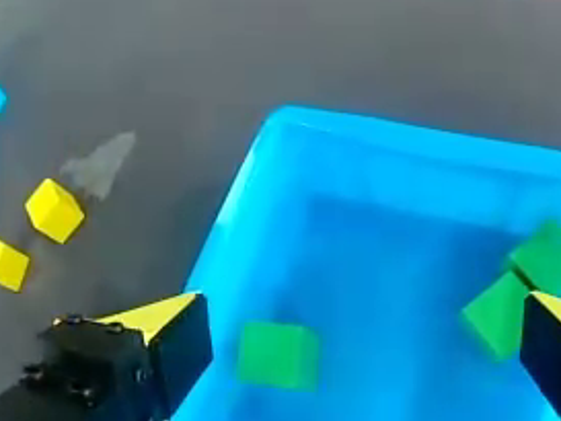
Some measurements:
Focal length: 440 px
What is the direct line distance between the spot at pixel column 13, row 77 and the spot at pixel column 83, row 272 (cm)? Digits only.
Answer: 32.7
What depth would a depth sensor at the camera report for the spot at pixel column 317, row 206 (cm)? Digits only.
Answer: 24.5
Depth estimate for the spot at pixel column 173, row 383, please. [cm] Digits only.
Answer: 9.9
